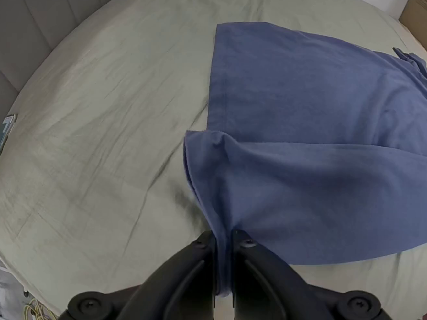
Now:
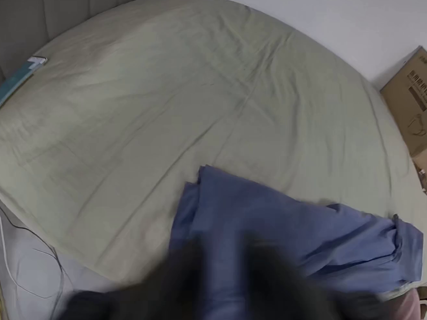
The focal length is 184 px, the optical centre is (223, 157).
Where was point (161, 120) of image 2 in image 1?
[120, 146]
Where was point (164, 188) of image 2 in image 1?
[137, 248]
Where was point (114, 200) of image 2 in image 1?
[89, 269]
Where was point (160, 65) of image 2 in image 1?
[116, 70]
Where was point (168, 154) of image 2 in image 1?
[133, 194]
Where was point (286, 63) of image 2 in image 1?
[283, 10]
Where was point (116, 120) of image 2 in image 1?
[74, 164]
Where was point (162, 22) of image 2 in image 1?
[121, 20]
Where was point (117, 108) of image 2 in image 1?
[73, 147]
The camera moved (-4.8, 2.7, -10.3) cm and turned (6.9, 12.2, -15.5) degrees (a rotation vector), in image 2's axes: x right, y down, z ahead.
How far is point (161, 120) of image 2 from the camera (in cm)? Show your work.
Same point in image 1: (120, 146)
Lens distortion: too large to triangulate
Depth by eye ≈ 25.0 cm
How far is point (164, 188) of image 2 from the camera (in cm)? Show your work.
Same point in image 1: (137, 248)
Lens distortion: too large to triangulate
Depth by eye ≈ 20.4 cm
